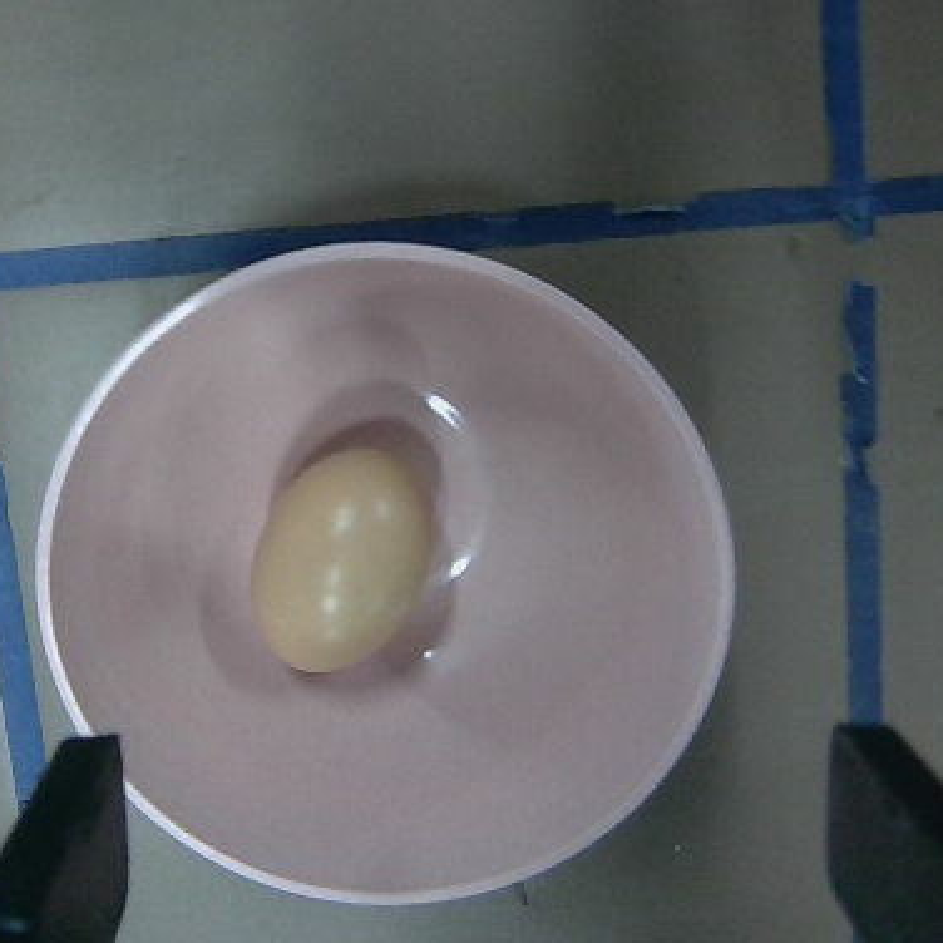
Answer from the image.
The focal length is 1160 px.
<question>how wide the egg is?</question>
<answer>roughly 1.6 in</answer>
<question>What's the range from the camera to the egg?</question>
<answer>roughly 10.4 in</answer>
